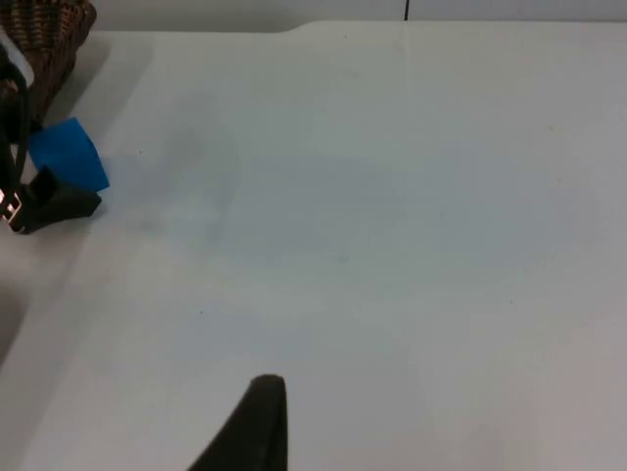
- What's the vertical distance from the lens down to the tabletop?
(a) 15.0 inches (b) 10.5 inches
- (a) 15.0 inches
